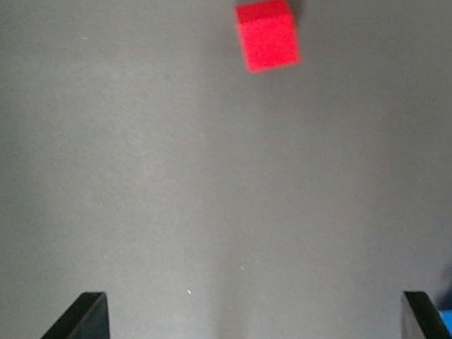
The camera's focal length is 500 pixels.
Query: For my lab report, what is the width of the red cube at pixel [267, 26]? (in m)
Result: About 0.036 metres.
